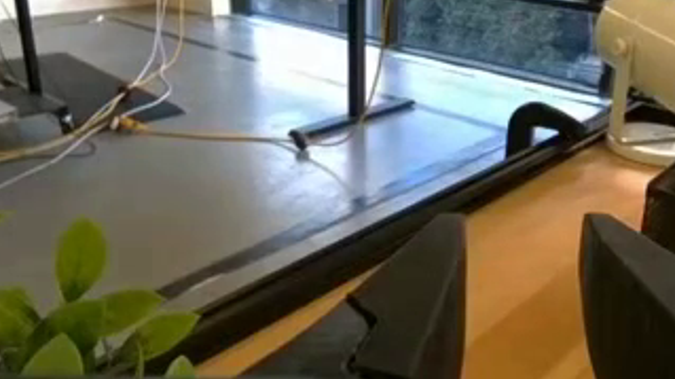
Along the camera's viewing axis, the spot at pixel <623, 295> is 8 cm out.
The estimated distance from the spot at pixel <369, 365> to the spot at pixel <362, 236> is 42 cm.
The distance from the camera to the spot at pixel <329, 13> is 457 cm.
From the lens, the spot at pixel <362, 236> is about 48 cm away.
